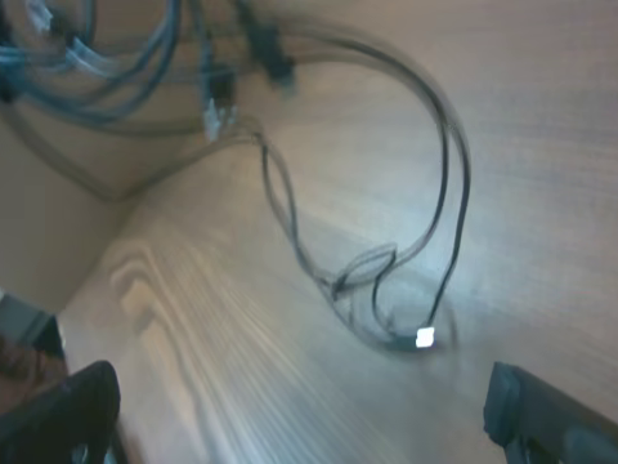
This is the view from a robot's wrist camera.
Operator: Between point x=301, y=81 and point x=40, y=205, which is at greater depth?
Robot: point x=40, y=205
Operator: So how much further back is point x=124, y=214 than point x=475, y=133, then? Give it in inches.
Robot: roughly 18.6 inches
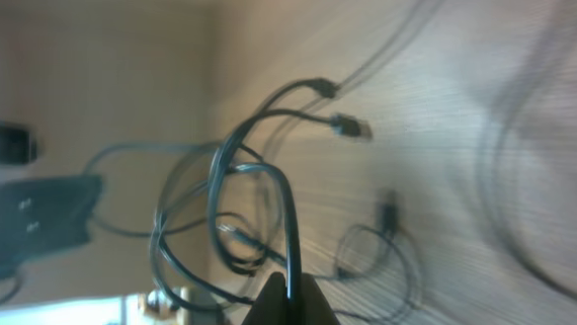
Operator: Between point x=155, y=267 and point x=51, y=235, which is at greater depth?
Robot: point x=155, y=267
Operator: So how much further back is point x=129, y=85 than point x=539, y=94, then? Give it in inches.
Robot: roughly 26.0 inches
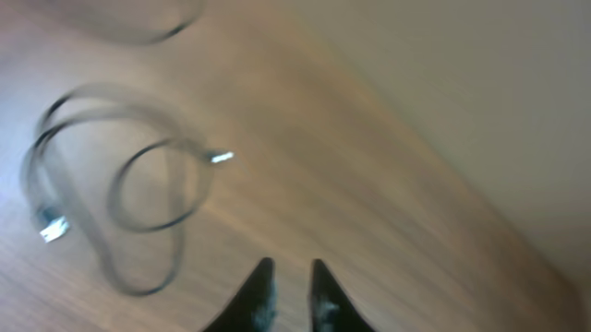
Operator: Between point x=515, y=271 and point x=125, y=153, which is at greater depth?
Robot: point x=515, y=271
